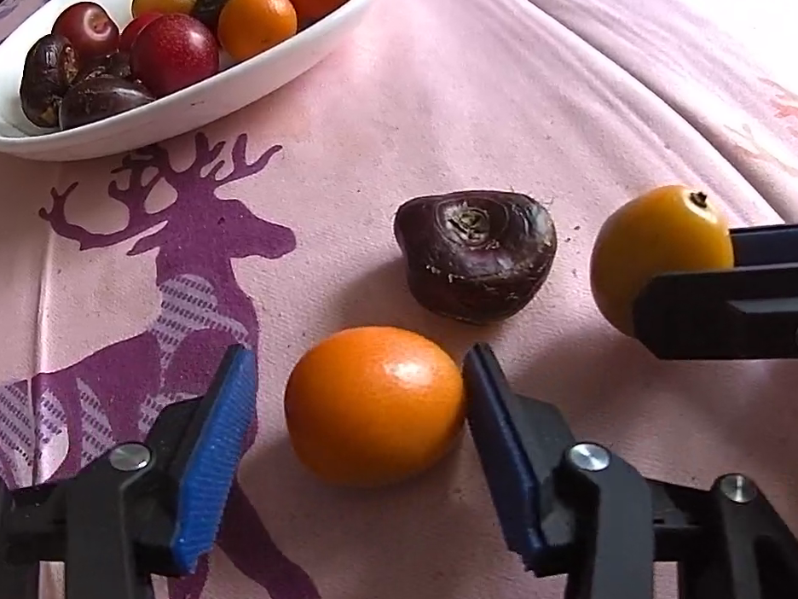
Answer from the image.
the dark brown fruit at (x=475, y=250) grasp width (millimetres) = 40
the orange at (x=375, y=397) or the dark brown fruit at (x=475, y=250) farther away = dark brown fruit
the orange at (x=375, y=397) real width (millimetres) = 38
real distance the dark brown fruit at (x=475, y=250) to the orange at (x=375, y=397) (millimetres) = 49
